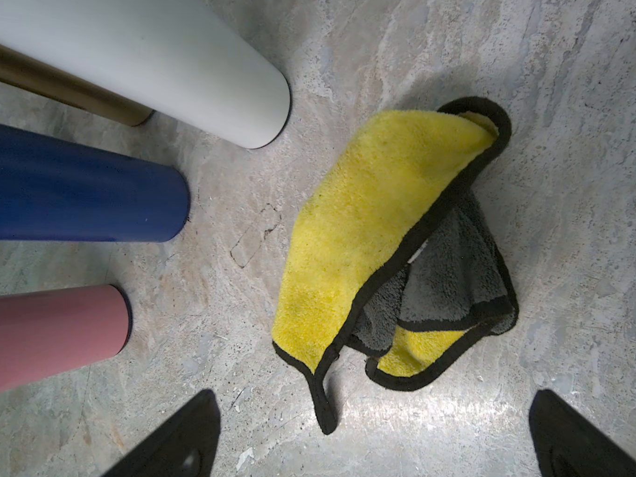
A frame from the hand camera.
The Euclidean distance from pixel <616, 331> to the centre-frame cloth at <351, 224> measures 0.158 metres.
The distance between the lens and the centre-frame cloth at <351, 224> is 0.168 metres.
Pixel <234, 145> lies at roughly 0.279 metres from the camera.
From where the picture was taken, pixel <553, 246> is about 0.167 metres away.
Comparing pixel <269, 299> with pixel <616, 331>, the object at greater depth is pixel <269, 299>.
